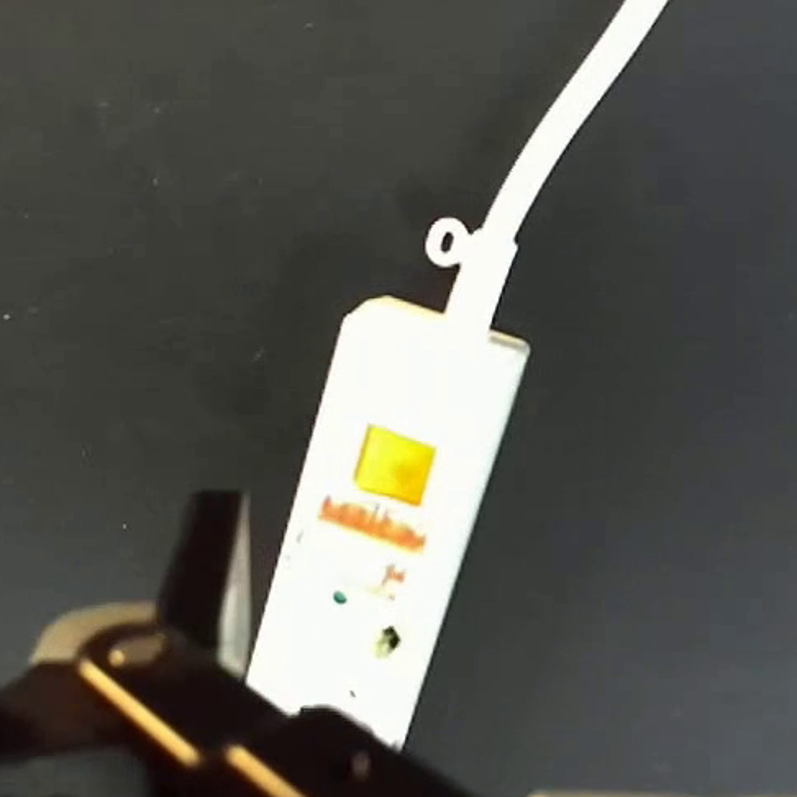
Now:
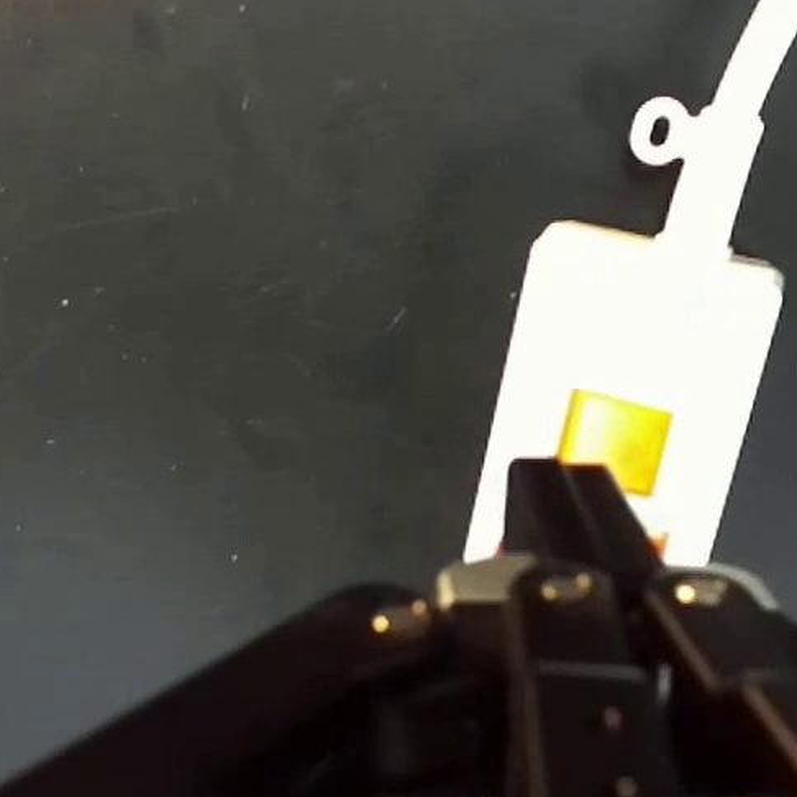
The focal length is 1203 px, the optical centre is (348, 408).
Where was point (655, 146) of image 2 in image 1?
[442, 253]
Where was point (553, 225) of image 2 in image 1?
[367, 302]
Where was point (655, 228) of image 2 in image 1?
[442, 309]
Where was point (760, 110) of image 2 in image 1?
[514, 236]
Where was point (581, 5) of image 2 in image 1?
[403, 139]
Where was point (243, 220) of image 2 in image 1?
[147, 268]
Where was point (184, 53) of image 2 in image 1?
[111, 137]
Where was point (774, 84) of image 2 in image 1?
[526, 218]
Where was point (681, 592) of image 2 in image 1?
on the gripper
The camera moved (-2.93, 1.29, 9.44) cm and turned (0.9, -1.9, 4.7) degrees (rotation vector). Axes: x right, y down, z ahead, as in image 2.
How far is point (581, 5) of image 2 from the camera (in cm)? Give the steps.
Same point in image 1: (403, 139)
Lens distortion: small
Corrected for the turn = (403, 139) rotated by (-0.9, 1.9, -4.7) degrees = (421, 153)
Shift in x = 421 − 581 = -160 px
Pixels from centre = 421 − 348 = 73 px
Depth = (focal length × move right − pixels from centre × move ahead) ÷ shift = (1203 × (-2.93) − 73 × 9.44) ÷ (-160) = (-3524.79 − 689.12) ÷ (-160) = -4213.91 ÷ (-160) = 26.3 cm
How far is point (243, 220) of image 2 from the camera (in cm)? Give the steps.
Same point in image 1: (147, 268)
Lens distortion: small
Corrected for the turn = (147, 268) rotated by (-0.9, 1.9, -4.7) degrees = (178, 303)
Shift in y = 303 − 220 = 83 px
Pixels from centre = 303 − 408 = -105 px
Depth = (focal length × move down − pixels from centre × move ahead) ÷ shift = (1203 × 1.29 − (-105) × 9.44) ÷ 83 = (1551.87 − (-991.2)) ÷ 83 = 2543.07 ÷ 83 = 30.6 cm
